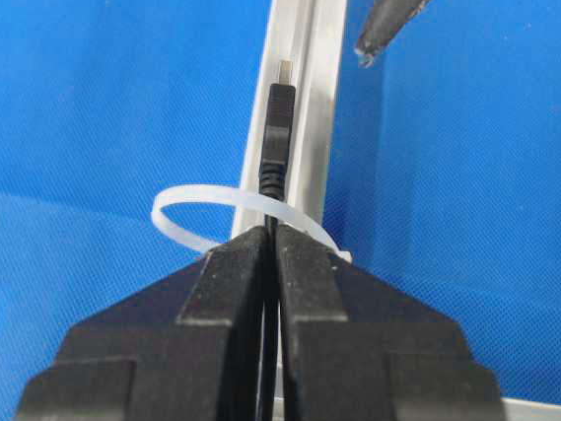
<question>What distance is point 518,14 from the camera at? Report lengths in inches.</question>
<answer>11.8 inches</answer>
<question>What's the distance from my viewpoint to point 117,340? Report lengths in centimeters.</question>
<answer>8.1 centimeters</answer>
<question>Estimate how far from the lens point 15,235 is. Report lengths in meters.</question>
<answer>0.236 meters</answer>
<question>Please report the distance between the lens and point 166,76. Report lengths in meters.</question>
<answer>0.271 meters</answer>
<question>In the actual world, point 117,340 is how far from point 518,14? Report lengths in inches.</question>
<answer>10.9 inches</answer>
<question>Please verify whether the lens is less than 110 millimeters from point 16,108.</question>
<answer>Nope</answer>
